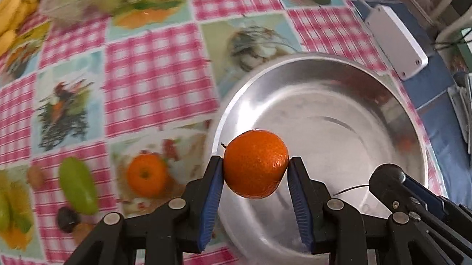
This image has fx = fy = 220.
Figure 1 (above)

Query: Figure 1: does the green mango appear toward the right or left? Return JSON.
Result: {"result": "left"}
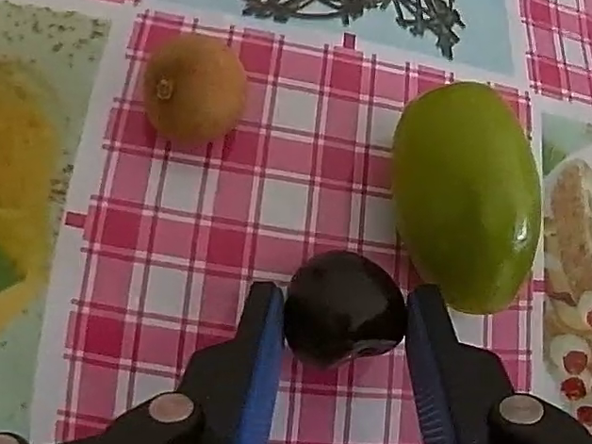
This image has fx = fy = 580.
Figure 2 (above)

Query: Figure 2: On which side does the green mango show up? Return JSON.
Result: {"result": "right"}
